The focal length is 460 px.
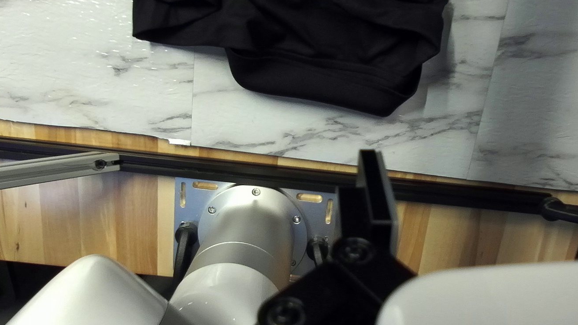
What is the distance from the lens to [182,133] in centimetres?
51.3

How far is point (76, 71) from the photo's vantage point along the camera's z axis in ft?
1.637

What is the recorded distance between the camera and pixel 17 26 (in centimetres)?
48.8

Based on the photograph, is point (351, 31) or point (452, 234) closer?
point (351, 31)

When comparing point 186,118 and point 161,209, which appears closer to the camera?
point 186,118

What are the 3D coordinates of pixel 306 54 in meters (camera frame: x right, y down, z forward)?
(0.018, -0.107, 0.461)

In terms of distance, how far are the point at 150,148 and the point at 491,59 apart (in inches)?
14.85

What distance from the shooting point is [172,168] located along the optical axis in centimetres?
52.1

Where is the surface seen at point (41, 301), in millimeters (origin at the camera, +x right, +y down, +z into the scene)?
(-134, 76, 261)

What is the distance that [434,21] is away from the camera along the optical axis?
0.426m

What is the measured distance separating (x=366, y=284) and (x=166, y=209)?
0.480 metres

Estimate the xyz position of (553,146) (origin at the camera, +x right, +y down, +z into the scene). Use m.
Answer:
(0.286, -0.017, 0.488)

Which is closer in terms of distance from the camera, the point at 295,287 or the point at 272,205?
the point at 295,287

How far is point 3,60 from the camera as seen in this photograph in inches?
19.69

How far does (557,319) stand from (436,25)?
40.2 centimetres

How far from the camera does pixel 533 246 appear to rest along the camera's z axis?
53.1cm

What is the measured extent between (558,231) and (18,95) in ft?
2.033

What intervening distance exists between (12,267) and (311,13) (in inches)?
27.23

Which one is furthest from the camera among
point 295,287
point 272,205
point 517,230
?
point 517,230

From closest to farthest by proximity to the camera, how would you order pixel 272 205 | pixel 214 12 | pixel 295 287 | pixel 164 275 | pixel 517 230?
pixel 295 287, pixel 214 12, pixel 272 205, pixel 517 230, pixel 164 275

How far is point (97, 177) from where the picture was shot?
1.779 ft

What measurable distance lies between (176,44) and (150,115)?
0.087 m

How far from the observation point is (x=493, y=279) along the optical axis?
0.247 feet
